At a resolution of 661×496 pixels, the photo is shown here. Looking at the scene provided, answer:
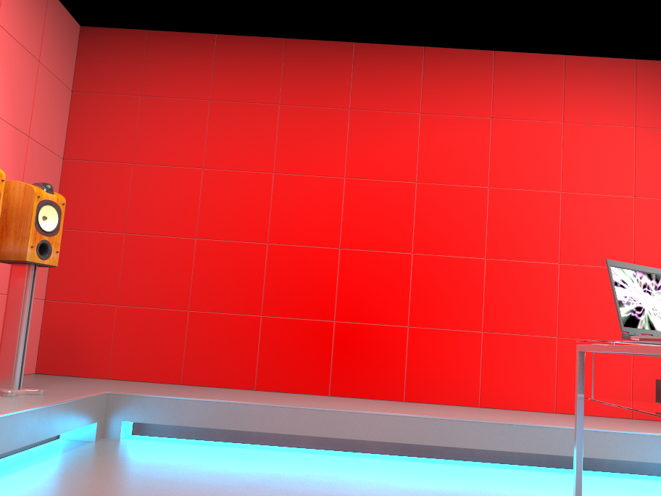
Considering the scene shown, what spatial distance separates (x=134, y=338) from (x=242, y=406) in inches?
48.7

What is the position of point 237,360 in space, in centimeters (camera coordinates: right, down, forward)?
(-63, 76, 433)

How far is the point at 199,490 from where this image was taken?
2.52m

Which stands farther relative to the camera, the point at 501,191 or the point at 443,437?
the point at 501,191

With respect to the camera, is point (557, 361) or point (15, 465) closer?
point (15, 465)

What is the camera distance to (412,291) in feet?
14.3

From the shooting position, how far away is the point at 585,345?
2.39 metres

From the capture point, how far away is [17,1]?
3.83 m

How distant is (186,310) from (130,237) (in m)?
0.65

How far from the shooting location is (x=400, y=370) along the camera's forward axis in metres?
4.30

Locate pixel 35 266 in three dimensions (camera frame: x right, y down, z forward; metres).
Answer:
(-1.48, 0.09, 3.22)

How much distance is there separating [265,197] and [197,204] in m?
0.48

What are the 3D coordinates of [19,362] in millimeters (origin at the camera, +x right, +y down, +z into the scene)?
(-1514, 557, 3126)

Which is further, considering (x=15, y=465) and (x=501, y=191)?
(x=501, y=191)

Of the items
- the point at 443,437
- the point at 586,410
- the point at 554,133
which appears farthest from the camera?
the point at 554,133

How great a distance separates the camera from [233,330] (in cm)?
436

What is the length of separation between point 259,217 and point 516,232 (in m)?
1.78

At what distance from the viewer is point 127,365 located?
4.34 m

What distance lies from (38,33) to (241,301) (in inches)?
84.5

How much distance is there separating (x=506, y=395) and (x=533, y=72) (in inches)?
89.0

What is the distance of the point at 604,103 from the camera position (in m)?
4.54

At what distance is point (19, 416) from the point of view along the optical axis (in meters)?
2.57

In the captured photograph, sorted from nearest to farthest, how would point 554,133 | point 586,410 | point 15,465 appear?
point 15,465
point 586,410
point 554,133
